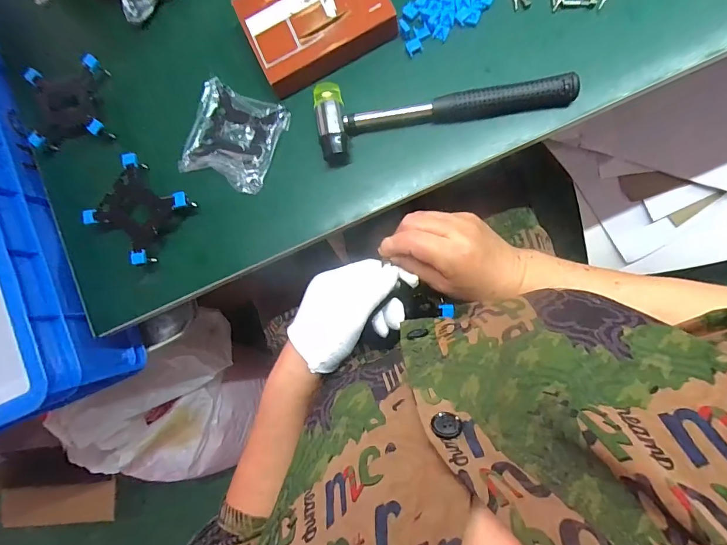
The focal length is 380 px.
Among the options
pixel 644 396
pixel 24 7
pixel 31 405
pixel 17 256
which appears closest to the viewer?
pixel 644 396

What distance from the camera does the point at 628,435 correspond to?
0.530 ft

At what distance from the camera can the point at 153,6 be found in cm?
41.9

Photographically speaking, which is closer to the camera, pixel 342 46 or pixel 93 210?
pixel 342 46

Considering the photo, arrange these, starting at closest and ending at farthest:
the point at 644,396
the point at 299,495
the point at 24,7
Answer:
the point at 644,396, the point at 299,495, the point at 24,7

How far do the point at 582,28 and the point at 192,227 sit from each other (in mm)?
437

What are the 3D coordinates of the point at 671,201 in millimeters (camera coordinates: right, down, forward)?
(620, -143, 756)

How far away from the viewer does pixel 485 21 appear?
37.0 centimetres

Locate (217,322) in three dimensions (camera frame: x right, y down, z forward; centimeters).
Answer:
(-30.7, 10.6, 79.1)

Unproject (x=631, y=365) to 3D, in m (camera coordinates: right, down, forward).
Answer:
(0.138, 0.048, 0.194)

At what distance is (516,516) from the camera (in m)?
0.153

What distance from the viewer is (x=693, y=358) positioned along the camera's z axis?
18.7cm

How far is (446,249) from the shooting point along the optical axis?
327 millimetres

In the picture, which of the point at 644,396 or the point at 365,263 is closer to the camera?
the point at 644,396

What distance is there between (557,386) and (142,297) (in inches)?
15.84

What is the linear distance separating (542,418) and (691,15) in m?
0.411

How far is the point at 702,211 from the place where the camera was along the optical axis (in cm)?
75.8

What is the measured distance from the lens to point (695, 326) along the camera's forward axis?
299 millimetres

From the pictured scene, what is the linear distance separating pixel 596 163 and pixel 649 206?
13.9 centimetres

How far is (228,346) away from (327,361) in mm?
552

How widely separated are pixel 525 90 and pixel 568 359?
0.859 feet

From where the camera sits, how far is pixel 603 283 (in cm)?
34.2
